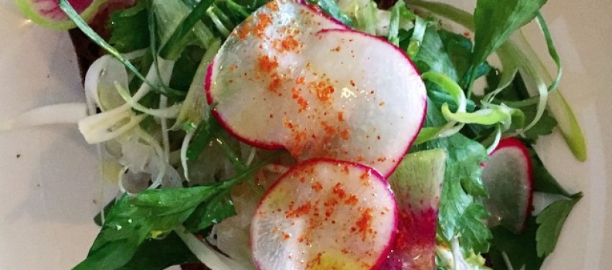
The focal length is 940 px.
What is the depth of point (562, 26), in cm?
26.9
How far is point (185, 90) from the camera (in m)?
0.238
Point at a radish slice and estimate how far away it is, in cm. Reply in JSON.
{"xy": [509, 184], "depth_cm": 26.9}
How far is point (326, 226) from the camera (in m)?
0.224
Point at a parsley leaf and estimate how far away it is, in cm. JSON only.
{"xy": [460, 186], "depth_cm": 23.7}
